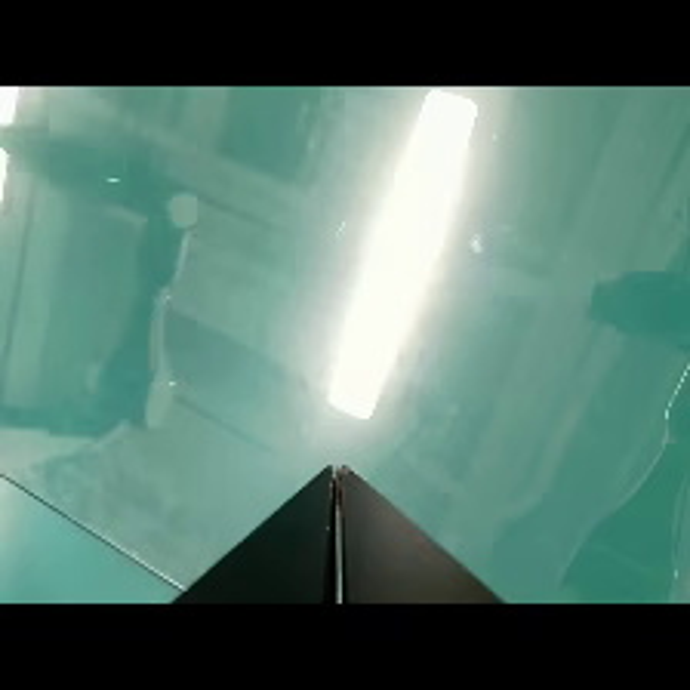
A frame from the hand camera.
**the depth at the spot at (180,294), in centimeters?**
It's about 50.0cm away.

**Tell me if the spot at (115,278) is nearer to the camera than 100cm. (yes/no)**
yes

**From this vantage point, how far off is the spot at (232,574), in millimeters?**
Its depth is about 111mm.

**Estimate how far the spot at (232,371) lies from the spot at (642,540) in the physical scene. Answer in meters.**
That's roughly 0.279m.

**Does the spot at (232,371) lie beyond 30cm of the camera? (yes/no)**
yes

